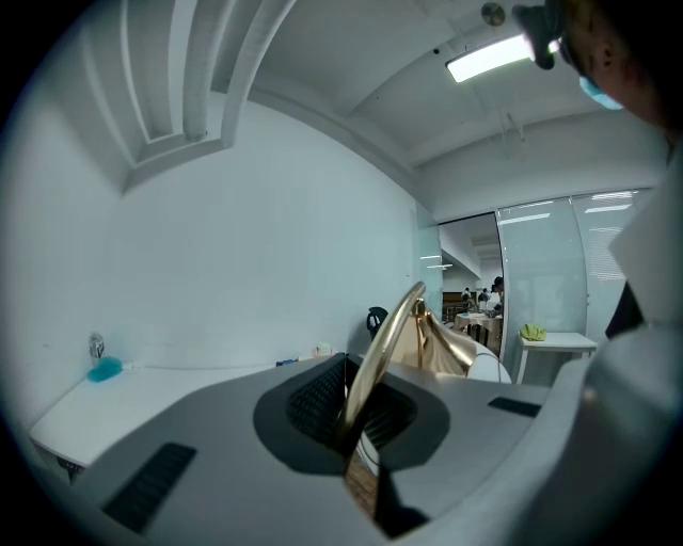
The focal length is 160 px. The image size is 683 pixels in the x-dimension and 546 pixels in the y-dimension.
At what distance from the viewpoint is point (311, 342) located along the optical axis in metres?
0.957

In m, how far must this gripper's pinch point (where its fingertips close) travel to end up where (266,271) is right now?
0.833

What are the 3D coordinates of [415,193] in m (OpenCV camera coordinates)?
(1.203, -1.299, 2.355)

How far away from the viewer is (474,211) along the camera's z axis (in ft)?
6.381

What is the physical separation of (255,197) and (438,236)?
2.522 m

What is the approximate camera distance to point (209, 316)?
0.630 metres

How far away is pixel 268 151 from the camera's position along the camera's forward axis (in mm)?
844

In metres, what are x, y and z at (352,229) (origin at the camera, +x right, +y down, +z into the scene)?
(0.082, -0.338, 1.242)

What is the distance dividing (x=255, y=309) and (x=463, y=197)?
9.880 feet

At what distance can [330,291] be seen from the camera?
1076 millimetres

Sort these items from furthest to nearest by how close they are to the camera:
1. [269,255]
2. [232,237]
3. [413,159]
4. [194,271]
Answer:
1. [413,159]
2. [269,255]
3. [232,237]
4. [194,271]

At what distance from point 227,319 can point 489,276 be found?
6.980 meters

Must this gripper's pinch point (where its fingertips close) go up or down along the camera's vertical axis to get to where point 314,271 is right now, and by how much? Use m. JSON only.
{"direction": "up", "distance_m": 0.060}

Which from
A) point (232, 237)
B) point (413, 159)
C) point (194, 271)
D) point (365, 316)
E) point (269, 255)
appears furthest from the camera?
point (413, 159)

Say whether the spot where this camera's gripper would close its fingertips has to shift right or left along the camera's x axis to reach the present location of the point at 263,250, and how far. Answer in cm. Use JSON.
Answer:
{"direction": "left", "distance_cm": 43.9}

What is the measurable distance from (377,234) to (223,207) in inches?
46.90

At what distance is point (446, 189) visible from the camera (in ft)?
7.302

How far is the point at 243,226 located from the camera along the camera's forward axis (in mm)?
761

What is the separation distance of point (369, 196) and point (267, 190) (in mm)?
927

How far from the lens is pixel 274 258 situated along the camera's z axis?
0.860 metres

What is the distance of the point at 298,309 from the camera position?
0.925m

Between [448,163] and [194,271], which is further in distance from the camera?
[448,163]

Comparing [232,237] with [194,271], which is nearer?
[194,271]

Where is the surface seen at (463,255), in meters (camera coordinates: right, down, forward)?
(3.706, -0.524, 4.229)

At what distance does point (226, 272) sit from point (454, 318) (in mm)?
4670

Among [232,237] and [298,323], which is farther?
[298,323]

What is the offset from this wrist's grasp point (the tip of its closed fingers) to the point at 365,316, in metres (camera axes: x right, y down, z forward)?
(0.180, 0.301, 1.157)
